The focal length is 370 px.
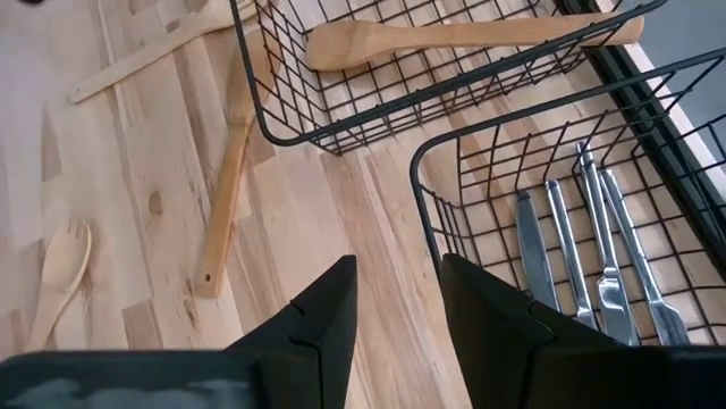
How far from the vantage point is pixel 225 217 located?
38.5 centimetres

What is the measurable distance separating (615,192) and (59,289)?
580 mm

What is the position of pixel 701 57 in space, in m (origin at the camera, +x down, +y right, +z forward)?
(-0.083, 0.189, 0.206)

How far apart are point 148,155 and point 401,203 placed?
0.305m

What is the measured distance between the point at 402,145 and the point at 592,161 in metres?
0.170

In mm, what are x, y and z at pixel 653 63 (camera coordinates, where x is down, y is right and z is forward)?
(-125, 253, 321)

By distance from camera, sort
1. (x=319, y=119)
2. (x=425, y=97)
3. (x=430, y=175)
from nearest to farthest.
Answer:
(x=425, y=97) → (x=430, y=175) → (x=319, y=119)

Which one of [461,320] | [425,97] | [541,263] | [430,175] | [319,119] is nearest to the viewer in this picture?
[461,320]

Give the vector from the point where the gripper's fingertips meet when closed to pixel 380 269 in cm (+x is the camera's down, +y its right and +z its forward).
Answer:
(4.3, 0.0, 23.7)

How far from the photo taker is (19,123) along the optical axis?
0.480 metres

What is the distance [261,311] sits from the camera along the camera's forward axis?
14.27 inches

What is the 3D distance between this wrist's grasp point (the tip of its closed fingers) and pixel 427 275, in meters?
0.235

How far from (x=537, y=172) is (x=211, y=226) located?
1.079 feet

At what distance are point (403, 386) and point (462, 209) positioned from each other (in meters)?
0.167

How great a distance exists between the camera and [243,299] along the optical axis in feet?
1.210

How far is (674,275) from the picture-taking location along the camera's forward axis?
0.293 m

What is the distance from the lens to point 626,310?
28.8 cm

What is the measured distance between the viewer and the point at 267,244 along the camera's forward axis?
0.374 metres

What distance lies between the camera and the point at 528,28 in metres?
0.293

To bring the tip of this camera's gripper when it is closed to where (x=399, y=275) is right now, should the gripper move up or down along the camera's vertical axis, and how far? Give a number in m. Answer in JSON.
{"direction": "down", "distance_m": 0.048}

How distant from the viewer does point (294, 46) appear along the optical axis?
411mm

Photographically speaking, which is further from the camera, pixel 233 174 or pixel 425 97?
pixel 233 174

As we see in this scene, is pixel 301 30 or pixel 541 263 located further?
pixel 301 30

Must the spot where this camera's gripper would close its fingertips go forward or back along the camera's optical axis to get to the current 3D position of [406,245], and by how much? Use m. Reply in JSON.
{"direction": "forward", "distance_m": 0.236}

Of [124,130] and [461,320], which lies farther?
[124,130]

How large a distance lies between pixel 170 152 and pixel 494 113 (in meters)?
0.358

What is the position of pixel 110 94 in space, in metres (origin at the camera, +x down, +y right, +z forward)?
(-0.138, -0.327, 0.456)
